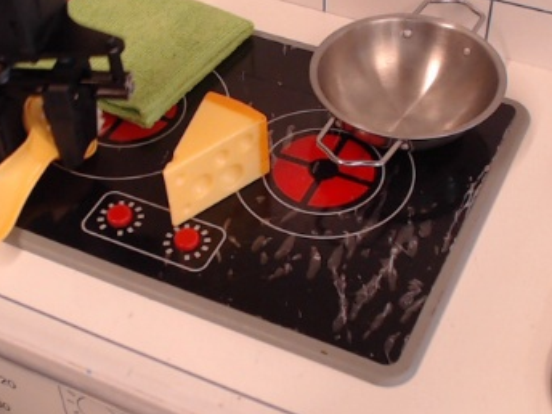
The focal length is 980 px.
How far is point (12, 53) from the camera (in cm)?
43.4
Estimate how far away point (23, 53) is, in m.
0.433
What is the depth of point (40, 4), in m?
0.435
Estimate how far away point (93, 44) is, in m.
0.434
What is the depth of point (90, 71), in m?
0.450
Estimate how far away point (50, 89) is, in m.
0.452
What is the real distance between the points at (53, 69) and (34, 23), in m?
0.030
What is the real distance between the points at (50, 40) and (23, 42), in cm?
1.4
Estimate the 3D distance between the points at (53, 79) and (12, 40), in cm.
2.8
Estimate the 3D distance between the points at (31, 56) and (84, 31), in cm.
2.7
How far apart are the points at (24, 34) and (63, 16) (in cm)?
3.2
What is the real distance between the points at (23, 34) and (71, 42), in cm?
2.2
